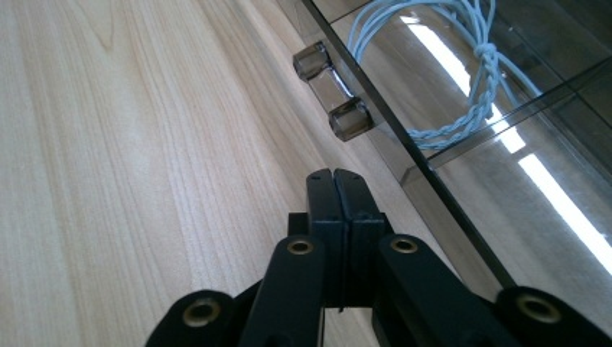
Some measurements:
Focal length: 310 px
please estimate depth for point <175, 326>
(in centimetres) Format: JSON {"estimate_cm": 5.2}
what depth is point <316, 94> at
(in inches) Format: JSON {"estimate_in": 5.8}
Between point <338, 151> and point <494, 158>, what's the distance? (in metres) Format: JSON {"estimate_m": 0.066}
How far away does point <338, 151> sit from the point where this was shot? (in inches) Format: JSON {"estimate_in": 5.4}
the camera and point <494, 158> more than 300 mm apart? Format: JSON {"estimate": false}
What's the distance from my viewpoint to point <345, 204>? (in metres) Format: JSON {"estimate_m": 0.080}
